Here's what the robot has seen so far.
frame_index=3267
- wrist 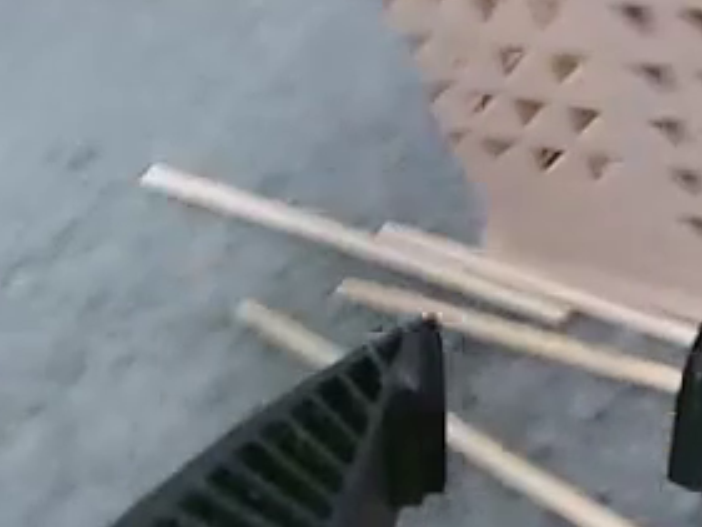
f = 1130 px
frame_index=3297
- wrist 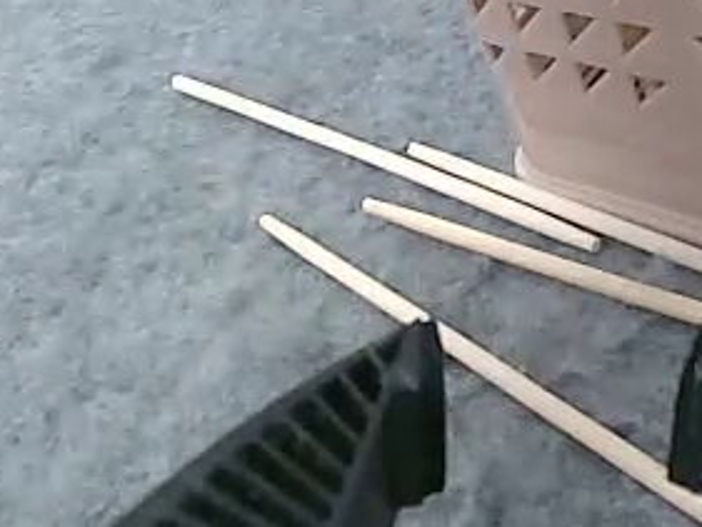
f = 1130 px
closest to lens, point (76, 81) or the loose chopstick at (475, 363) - the loose chopstick at (475, 363)
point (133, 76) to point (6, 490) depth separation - 10.6 cm
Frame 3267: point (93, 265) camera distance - 39.7 cm
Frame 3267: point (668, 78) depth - 23.0 cm
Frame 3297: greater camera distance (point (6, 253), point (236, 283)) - point (6, 253)
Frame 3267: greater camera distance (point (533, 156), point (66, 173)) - point (66, 173)
